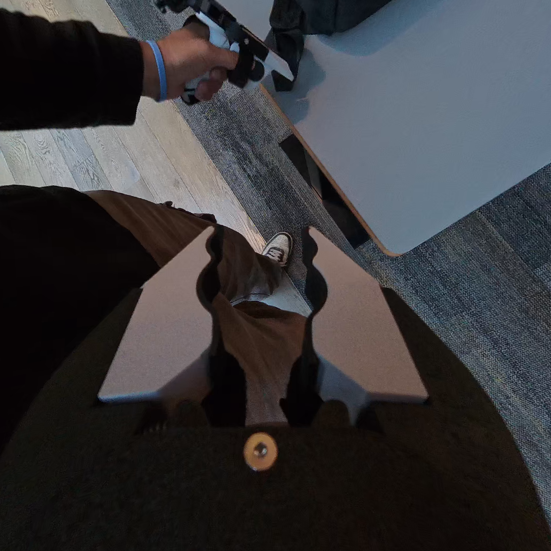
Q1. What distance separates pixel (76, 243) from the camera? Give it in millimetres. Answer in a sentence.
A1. Its depth is about 264 millimeters.

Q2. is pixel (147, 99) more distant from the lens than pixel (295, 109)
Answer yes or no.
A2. yes

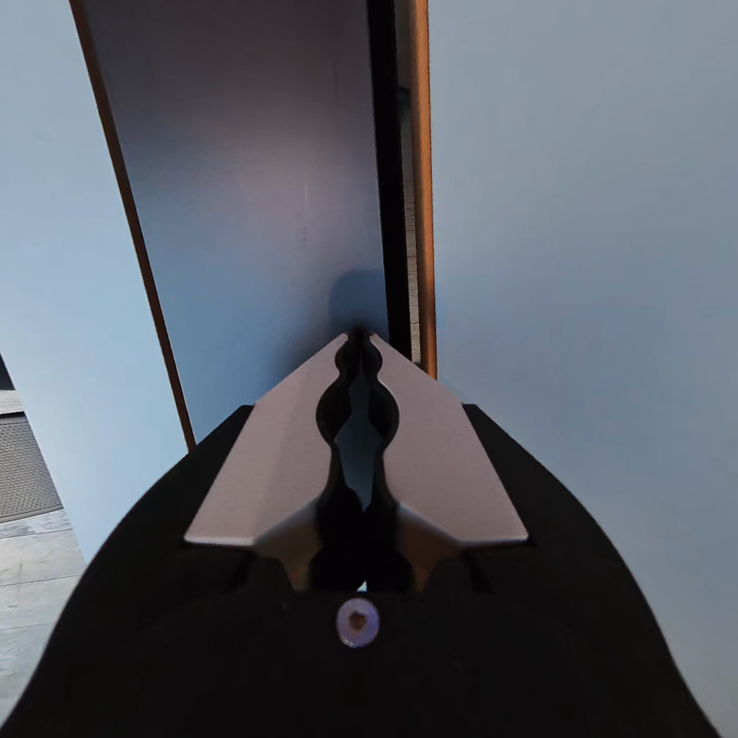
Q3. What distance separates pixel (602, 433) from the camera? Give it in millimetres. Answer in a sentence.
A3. Its depth is about 175 millimeters.

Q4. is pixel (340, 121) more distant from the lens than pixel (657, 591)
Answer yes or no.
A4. no

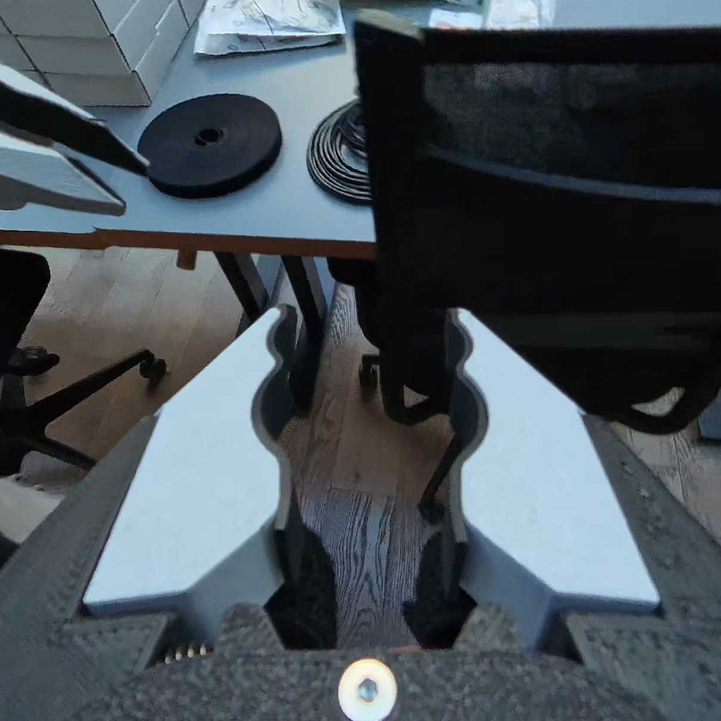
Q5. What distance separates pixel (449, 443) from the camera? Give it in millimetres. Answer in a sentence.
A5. Its depth is about 1156 millimeters.

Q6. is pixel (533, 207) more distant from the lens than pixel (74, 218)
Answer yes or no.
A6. no

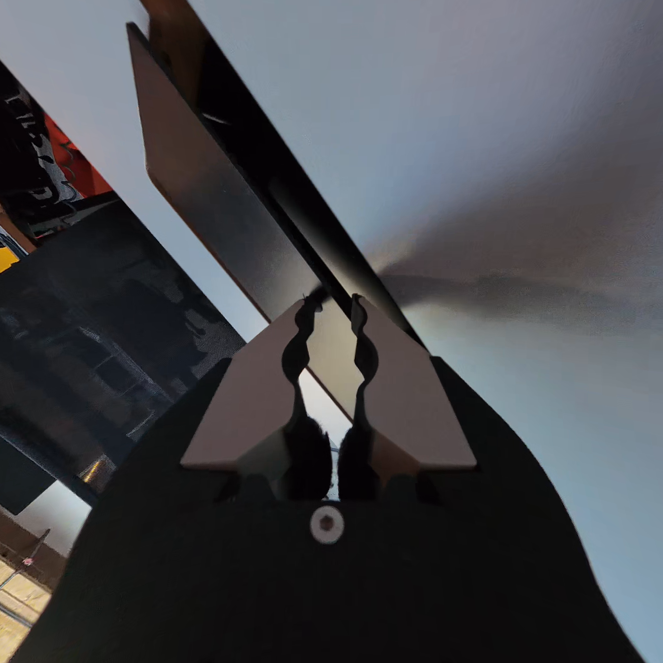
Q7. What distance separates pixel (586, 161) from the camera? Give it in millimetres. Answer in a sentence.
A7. Its depth is about 65 millimeters.

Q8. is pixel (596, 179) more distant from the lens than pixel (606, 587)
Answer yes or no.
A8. no

